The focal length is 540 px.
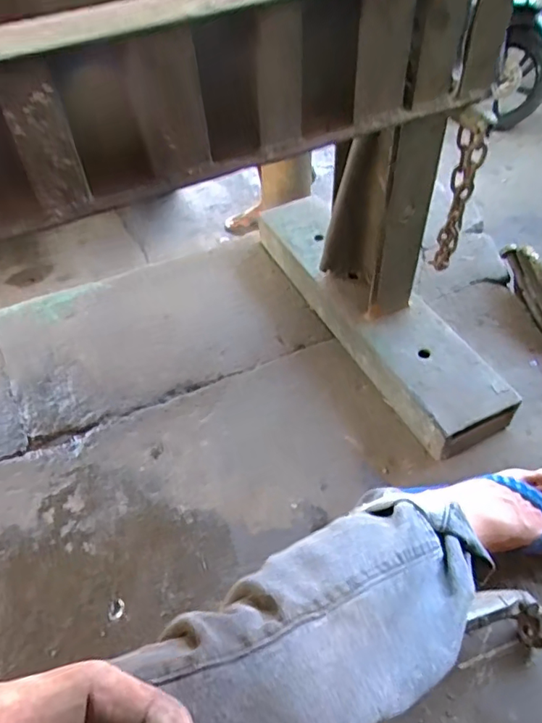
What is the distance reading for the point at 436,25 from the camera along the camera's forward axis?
473mm

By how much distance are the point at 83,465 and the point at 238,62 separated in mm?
565

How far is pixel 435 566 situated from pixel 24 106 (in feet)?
1.509

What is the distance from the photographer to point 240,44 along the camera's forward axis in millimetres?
408

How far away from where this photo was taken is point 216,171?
0.468 m

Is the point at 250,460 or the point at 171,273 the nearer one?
the point at 250,460

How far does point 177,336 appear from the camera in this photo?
931mm

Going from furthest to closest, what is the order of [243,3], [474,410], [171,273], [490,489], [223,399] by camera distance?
[171,273]
[223,399]
[474,410]
[490,489]
[243,3]

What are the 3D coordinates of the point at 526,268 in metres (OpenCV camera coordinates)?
(0.437, -0.158, 0.933)

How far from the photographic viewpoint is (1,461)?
30.65 inches

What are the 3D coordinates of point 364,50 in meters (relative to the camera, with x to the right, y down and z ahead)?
(0.080, -0.266, 0.467)

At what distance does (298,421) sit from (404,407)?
156 mm

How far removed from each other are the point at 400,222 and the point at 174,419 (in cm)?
42.3

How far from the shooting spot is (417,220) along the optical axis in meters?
0.724

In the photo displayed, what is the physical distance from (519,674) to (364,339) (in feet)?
1.510

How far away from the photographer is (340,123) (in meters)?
0.507

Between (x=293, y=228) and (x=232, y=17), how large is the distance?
636 millimetres

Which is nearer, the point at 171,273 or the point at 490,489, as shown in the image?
the point at 490,489

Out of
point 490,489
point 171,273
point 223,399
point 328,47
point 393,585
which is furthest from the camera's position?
point 171,273

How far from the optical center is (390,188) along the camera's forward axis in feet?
2.259

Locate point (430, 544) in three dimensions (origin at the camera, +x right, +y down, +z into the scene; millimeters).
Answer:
(133, 152, 450)

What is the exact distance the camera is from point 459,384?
0.744 meters

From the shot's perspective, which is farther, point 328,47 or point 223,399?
point 223,399
